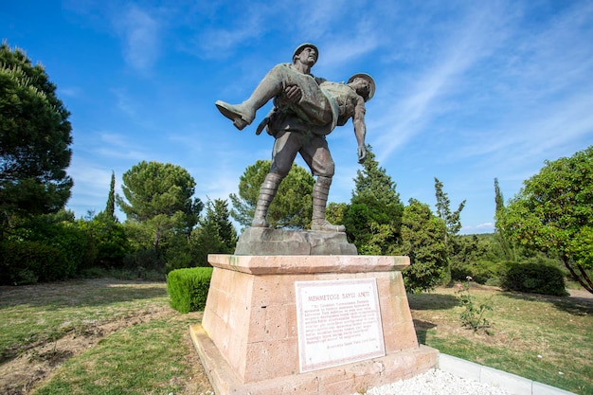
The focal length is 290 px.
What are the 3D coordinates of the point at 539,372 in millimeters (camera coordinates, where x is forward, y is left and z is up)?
(3324, -2808, -2025)

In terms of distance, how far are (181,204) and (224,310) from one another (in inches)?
694

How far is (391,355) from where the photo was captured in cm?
273

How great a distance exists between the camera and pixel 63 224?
43.8ft

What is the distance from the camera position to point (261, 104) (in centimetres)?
290

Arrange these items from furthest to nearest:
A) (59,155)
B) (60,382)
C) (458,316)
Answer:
1. (59,155)
2. (458,316)
3. (60,382)

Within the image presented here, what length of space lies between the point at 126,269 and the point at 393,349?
53.2ft

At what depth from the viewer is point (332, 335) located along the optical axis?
251 cm

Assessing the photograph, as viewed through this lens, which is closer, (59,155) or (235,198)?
(59,155)

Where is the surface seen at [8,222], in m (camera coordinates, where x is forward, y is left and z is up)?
(11.86, 11.85, -1.02)

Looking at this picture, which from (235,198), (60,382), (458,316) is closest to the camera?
(60,382)

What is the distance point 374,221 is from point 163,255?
13.8 metres

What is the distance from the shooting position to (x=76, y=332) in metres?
4.21

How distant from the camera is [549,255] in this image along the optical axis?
8883mm

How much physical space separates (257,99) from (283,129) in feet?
2.13

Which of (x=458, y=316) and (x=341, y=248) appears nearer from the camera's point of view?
(x=341, y=248)

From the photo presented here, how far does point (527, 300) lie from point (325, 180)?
10.0 meters

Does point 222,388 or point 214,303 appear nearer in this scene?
point 222,388

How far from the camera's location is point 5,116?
9.02 metres

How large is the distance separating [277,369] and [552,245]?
7.54 meters

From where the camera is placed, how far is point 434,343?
4.46m

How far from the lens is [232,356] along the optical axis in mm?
2381

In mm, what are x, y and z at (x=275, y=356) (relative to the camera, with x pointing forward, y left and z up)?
(2230, 165, -1234)
